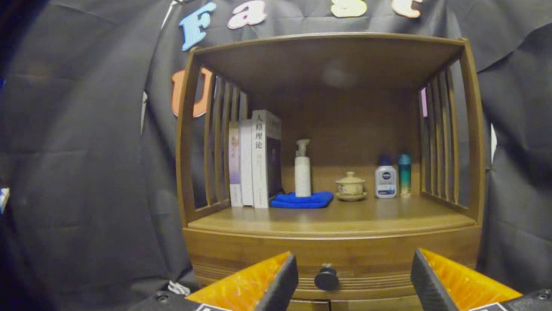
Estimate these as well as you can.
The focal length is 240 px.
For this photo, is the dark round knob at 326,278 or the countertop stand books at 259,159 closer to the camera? The dark round knob.
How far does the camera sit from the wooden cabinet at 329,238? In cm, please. 35.2 centimetres.
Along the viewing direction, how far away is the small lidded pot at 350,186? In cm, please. 61.0 centimetres.
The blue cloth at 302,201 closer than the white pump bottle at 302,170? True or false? True.
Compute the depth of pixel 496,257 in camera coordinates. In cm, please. 59.5 centimetres.
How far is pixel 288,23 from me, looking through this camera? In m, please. 1.127 metres.
